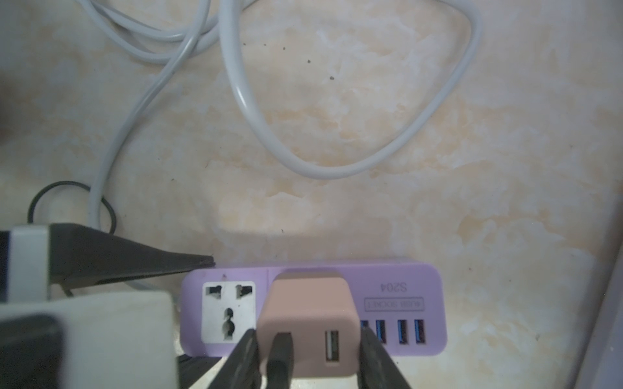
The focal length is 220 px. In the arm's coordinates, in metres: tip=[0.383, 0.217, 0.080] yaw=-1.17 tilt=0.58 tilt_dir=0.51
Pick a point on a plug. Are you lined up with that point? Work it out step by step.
Plug: pixel (308, 308)
Going straight down, the gripper lands at: (309, 328)
Gap right in the picture ≈ 0.000 m
Gap up in the picture ≈ 0.012 m
Picture right, in the arm's axes = (cos(yaw), sin(yaw)) = (cos(-1.17), sin(-1.17)) = (0.390, -0.921)
Picture up, in the arm's axes = (-sin(yaw), cos(yaw)) = (0.921, 0.390)
Move = gap right × picture right + gap up × picture up = 0.000 × (0.390, -0.921) + 0.012 × (0.921, 0.390) = (0.011, 0.005) m
New position = tip + move = (0.383, 0.217) + (0.011, 0.005) = (0.394, 0.222) m
Length of the move = √(0.011² + 0.005²) = 0.012 m
Lined up (within 0.02 m)? 0.012 < 0.02, so yes
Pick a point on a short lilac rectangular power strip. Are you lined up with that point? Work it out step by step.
Short lilac rectangular power strip: pixel (397, 290)
Going straight down, the gripper lands at: (309, 328)
Gap right in the picture ≈ 0.046 m
Gap up in the picture ≈ 0.009 m
Picture right, in the arm's axes = (cos(yaw), sin(yaw)) = (cos(-1.17), sin(-1.17)) = (0.390, -0.921)
Picture up, in the arm's axes = (-sin(yaw), cos(yaw)) = (0.921, 0.390)
Move = gap right × picture right + gap up × picture up = 0.046 × (0.390, -0.921) + 0.009 × (0.921, 0.390) = (0.026, -0.039) m
New position = tip + move = (0.383, 0.217) + (0.026, -0.039) = (0.409, 0.178) m
Length of the move = √(0.026² + (-0.039)²) = 0.047 m
Lined up (within 0.02 m)? 0.047 ≥ 0.02, so no
